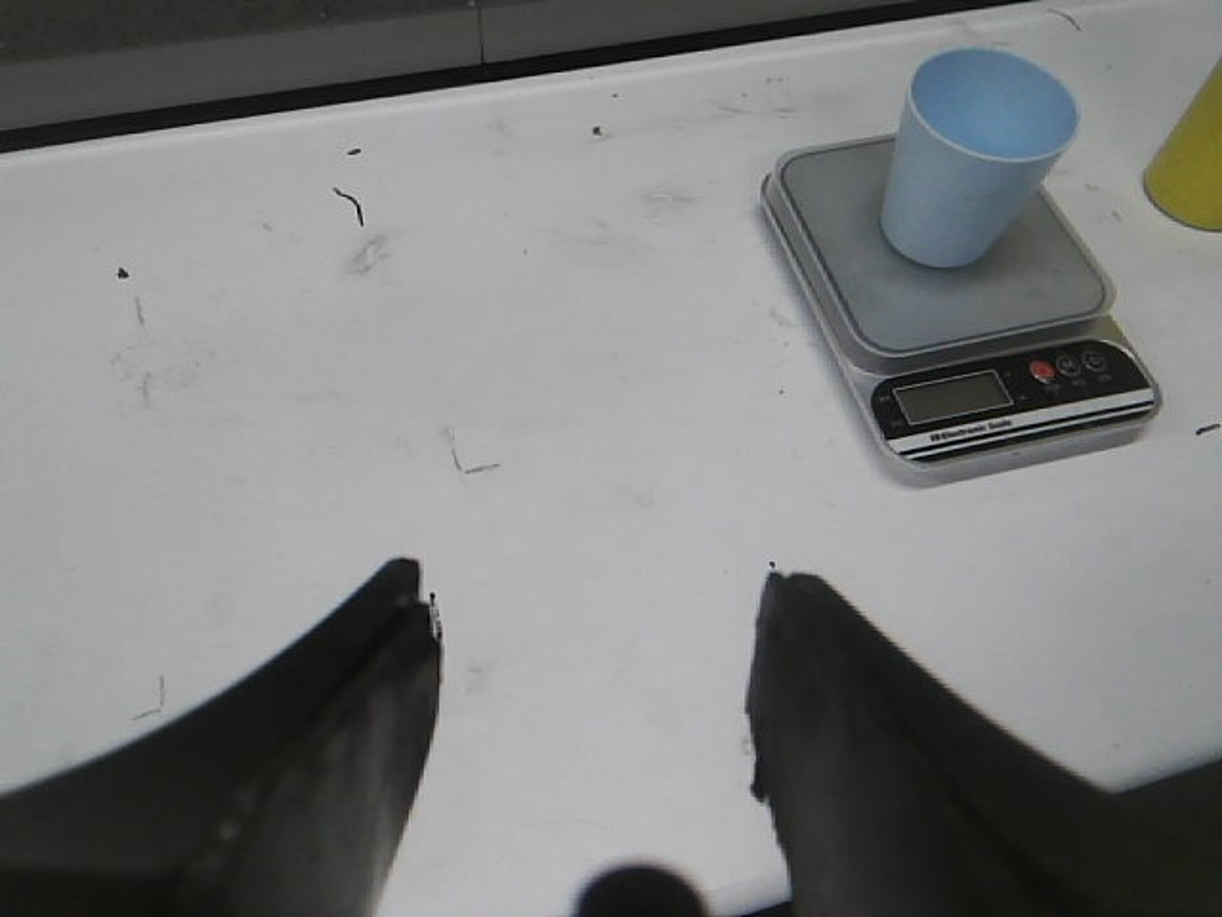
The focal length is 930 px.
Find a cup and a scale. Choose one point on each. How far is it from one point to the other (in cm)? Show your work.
Cup: pixel (990, 119), depth ≈ 45.2 cm
Scale: pixel (995, 363), depth ≈ 46.4 cm
Difference in the image plane ≈ 11.7 cm
Depth difference = 46.4 - 45.2 = 1.2 cm
Straight-line distance = √(difference in the image plane² + depth difference²) = √(11.7² + 1.2²) = 11.8 cm
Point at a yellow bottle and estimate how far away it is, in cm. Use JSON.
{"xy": [1186, 170], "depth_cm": 53.0}
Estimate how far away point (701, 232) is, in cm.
53.6
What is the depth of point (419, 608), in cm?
10.9
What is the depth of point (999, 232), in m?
0.457
